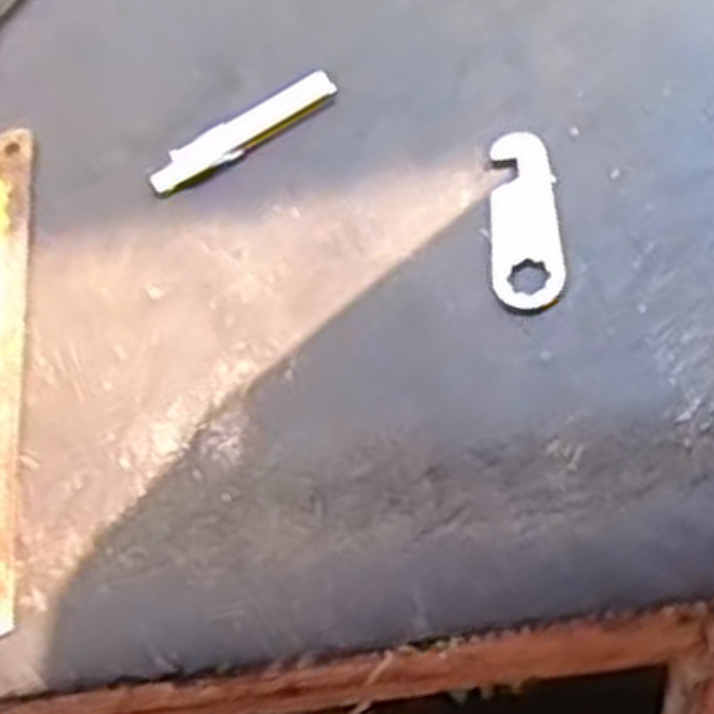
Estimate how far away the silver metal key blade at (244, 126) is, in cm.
32.9
